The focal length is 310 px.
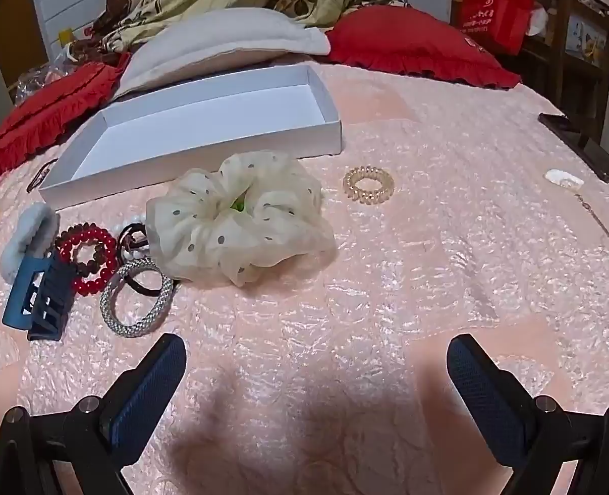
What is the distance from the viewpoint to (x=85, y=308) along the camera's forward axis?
186 millimetres

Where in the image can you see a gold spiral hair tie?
[369,186]

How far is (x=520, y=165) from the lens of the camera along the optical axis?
26.5cm

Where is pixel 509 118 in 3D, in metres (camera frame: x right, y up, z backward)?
(0.290, 0.185, -0.343)

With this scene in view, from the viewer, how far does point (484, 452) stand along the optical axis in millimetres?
110

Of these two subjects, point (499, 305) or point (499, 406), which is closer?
point (499, 406)

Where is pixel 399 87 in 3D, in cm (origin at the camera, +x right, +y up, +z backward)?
(13.9, 23.8, -40.2)

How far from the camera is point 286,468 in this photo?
0.12 m

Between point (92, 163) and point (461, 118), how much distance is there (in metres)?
0.48

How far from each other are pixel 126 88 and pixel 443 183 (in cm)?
53.3

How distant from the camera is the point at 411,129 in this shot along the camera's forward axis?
31.1 cm

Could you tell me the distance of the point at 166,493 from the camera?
0.355 ft

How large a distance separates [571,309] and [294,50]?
1.694 feet

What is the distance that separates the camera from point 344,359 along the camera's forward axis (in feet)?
0.51

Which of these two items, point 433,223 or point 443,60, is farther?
point 443,60

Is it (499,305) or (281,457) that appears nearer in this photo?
(281,457)

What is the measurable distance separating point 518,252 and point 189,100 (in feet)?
1.48

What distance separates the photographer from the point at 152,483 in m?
0.11
